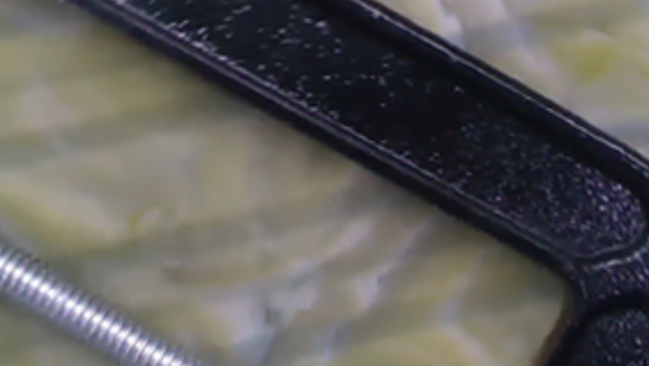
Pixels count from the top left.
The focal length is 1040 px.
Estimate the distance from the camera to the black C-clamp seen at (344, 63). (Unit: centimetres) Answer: 31.1 cm.
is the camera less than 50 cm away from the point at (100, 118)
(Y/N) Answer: Y.
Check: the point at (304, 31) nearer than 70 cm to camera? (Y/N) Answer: Y.
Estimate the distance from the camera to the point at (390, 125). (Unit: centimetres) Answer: 31.0 cm.
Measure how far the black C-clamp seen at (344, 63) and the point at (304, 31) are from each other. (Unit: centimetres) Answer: 1.5 cm.
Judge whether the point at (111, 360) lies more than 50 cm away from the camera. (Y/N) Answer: N.
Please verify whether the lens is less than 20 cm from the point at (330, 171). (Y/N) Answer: N.
